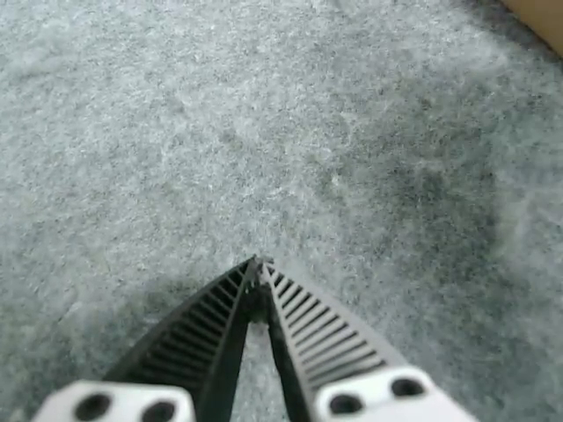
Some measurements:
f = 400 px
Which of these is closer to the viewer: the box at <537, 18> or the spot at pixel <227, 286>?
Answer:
the spot at pixel <227, 286>
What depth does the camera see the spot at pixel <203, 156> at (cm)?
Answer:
It's about 20.8 cm away.
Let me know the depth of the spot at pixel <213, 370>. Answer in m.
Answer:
Maybe 0.085 m.
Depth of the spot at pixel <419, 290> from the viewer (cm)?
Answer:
I'd say 16.6 cm.
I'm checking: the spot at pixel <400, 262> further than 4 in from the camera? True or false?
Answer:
True
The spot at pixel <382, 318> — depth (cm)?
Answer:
Estimated at 16.2 cm.
